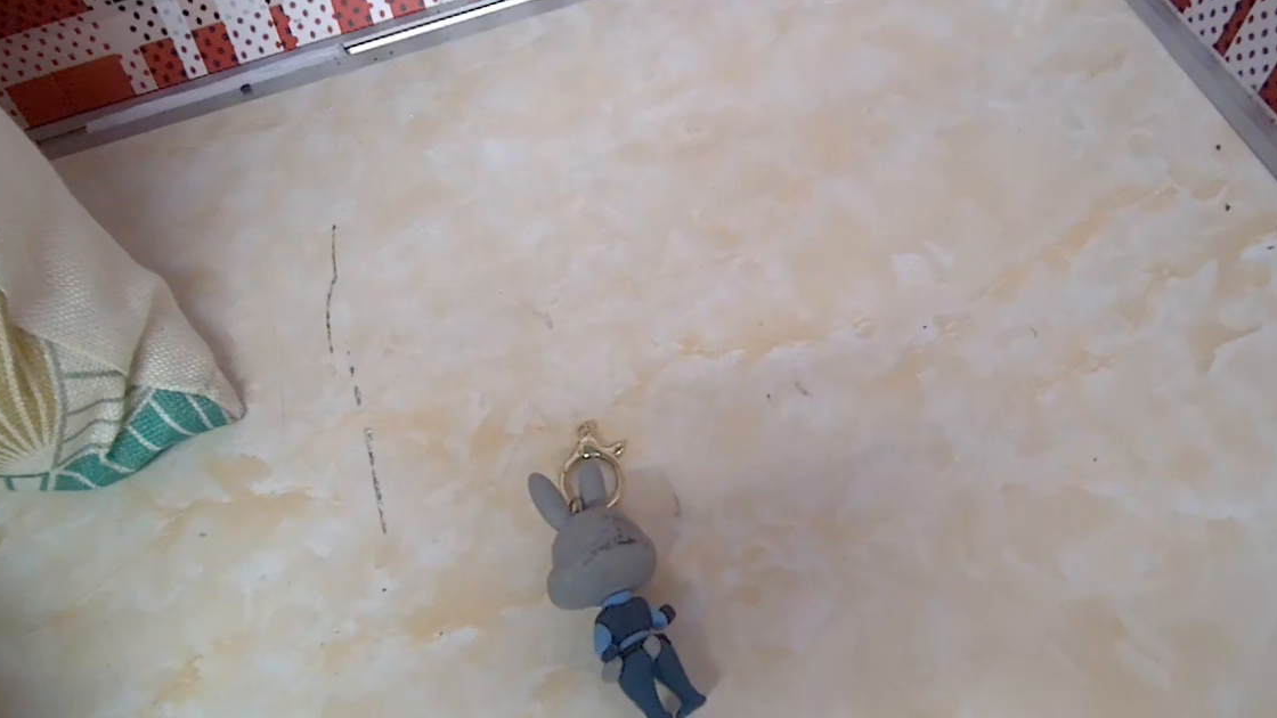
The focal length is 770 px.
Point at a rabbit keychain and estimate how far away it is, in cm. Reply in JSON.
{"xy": [601, 551], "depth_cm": 22.8}
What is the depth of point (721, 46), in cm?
36.6
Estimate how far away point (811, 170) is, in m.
0.324
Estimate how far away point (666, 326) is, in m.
0.298
